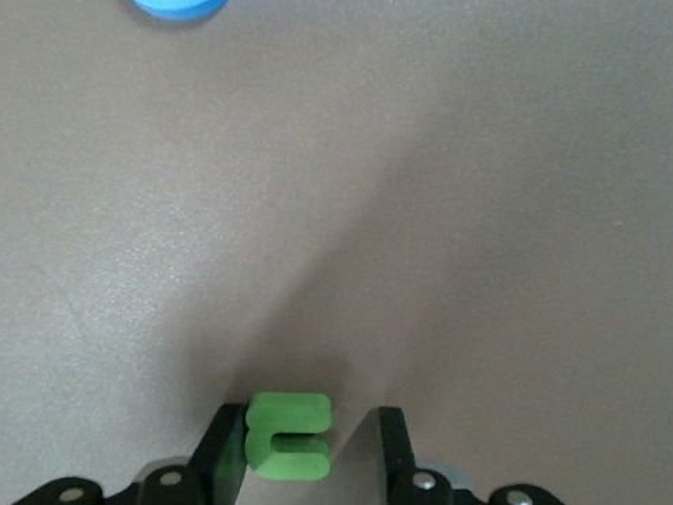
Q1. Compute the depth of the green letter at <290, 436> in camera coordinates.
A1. 6.2 inches

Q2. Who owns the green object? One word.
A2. Unknown

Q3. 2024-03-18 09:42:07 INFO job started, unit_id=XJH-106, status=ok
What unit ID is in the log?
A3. The unit ID is XJH-106

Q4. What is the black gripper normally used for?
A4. Grasping and holding objects

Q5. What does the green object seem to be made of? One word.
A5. Plastic

